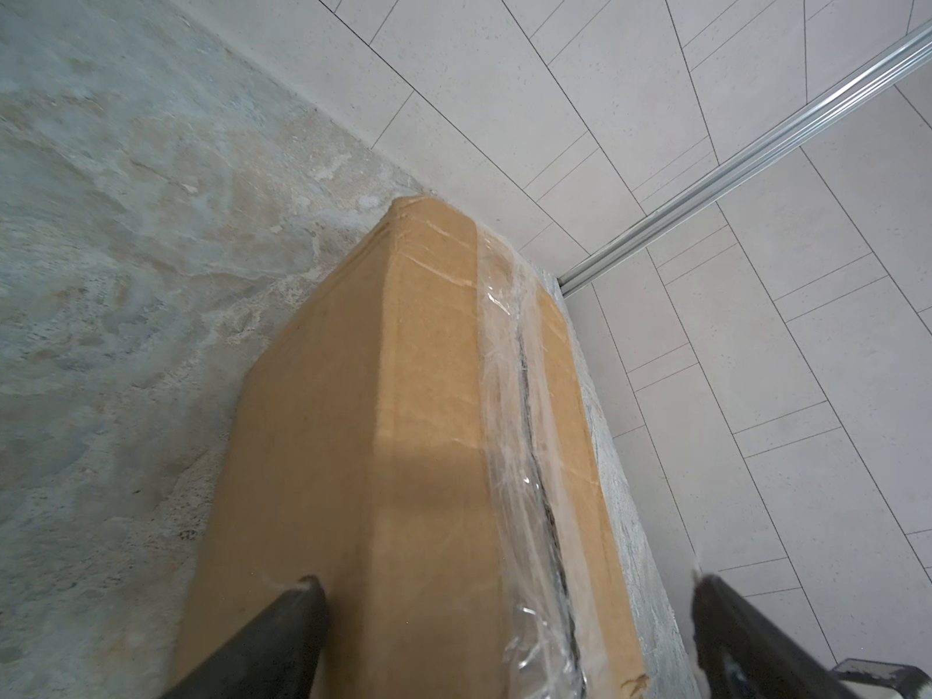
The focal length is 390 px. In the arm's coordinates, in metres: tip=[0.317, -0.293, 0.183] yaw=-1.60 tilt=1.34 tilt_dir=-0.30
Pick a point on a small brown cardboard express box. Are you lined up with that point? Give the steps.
Small brown cardboard express box: pixel (353, 491)
Going straight down, the gripper lands at: (459, 611)
Offset right in the image ≈ -0.030 m
Offset up in the image ≈ 0.025 m
Image right, in the arm's axes = (cos(yaw), sin(yaw)) = (cos(-1.60), sin(-1.60)) = (-0.029, -1.000)
Image up, in the arm's axes = (-sin(yaw), cos(yaw)) = (1.000, -0.029)
Move = offset right × image right + offset up × image up = -0.030 × (-0.029, -1.000) + 0.025 × (1.000, -0.029) = (0.026, 0.029) m
New position = tip + move = (0.317, -0.293) + (0.026, 0.029) = (0.343, -0.264) m
Distance to move = √(0.026² + 0.029²) = 0.039 m
Lined up (within 0.02 m)? 0.039 ≥ 0.02, so no
